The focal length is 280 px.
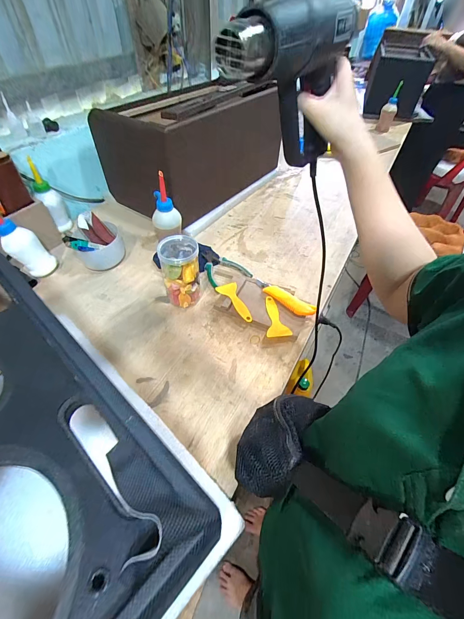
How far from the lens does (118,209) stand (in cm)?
95.9

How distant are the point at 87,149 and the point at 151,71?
482 mm

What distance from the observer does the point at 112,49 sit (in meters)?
0.971

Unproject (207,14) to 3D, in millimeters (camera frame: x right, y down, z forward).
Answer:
(-95, -1128, 1089)

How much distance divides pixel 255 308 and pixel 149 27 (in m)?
1.081

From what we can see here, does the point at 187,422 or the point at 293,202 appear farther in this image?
the point at 293,202

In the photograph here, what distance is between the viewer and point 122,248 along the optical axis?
0.772m

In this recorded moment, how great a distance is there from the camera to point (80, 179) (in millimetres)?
935

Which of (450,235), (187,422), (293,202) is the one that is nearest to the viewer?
(187,422)

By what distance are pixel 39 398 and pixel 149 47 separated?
4.267 feet

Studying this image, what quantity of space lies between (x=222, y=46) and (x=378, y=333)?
5.873ft

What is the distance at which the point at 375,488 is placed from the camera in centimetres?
19.5

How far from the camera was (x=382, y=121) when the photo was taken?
1.673 meters

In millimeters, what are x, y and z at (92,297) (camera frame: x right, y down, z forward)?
(-345, -29, 702)

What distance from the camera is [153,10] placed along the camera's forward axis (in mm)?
967

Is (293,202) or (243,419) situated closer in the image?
(243,419)

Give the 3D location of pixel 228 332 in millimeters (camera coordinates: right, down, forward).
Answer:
(-8, 53, 646)

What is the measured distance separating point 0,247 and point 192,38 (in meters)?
1.113

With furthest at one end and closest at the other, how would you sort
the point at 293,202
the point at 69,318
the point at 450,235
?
the point at 450,235 > the point at 293,202 > the point at 69,318

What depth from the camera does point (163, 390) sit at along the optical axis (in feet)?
1.794

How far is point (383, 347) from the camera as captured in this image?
5.500 feet

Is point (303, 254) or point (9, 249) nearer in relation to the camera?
point (9, 249)

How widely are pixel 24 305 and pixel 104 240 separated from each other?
448 mm
